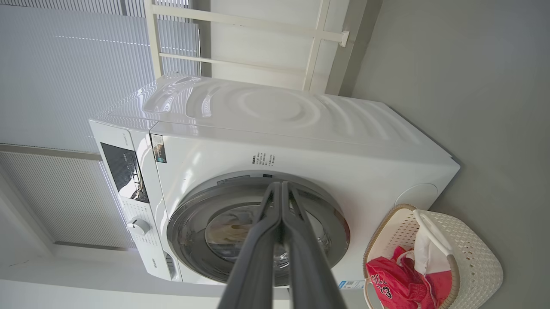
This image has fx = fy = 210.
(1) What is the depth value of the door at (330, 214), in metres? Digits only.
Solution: 0.504
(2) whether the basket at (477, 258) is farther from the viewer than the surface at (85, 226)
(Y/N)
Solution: N
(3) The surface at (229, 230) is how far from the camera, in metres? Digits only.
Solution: 0.607
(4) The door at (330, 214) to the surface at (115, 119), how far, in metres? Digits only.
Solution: 0.536
